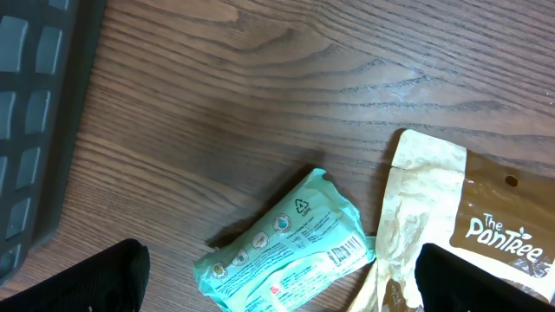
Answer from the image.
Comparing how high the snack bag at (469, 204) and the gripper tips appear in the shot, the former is higher.
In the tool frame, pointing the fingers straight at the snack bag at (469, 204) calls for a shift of 4.6 inches right and 1.2 inches down.
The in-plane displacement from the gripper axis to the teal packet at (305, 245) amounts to 0.8 inches right and 2.6 inches down.
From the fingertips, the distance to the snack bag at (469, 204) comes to 5.5 inches.
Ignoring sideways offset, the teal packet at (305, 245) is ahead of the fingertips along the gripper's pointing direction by 3.0 inches.
